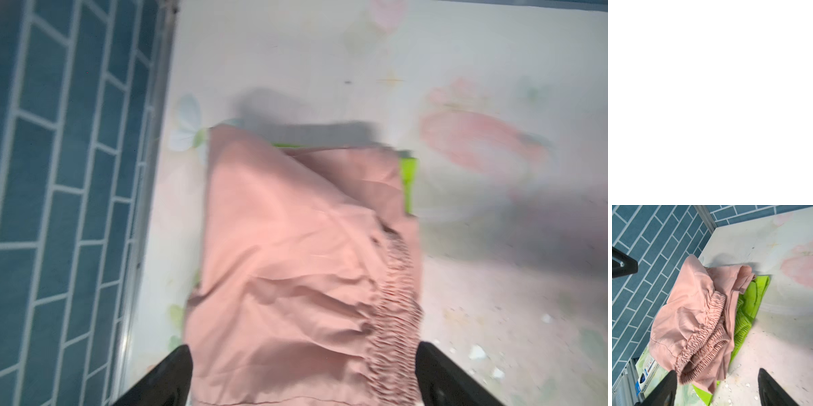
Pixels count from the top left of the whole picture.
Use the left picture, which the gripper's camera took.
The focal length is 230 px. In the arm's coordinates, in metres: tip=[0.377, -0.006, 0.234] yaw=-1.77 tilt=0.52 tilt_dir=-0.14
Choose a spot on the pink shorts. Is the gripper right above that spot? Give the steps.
Pink shorts: at (285, 263)
Spot straight below the gripper: (306, 274)
Offset right in the image ≈ -0.025 m
Offset up in the image ≈ 0.012 m
Image right, in the arm's axes = (cos(yaw), sin(yaw)) = (cos(-1.77), sin(-1.77)) = (-0.198, -0.980)
Image up, in the arm's axes = (-sin(yaw), cos(yaw)) = (0.980, -0.198)
Move = offset right × image right + offset up × image up = -0.025 × (-0.198, -0.980) + 0.012 × (0.980, -0.198) = (0.017, 0.022) m
Target = tip + move = (0.377, -0.006) + (0.017, 0.022) = (0.394, 0.016) m
Distance to move = √(0.017² + 0.022²) = 0.028 m
Lined up (within 0.02 m)? 0.028 ≥ 0.02, so no
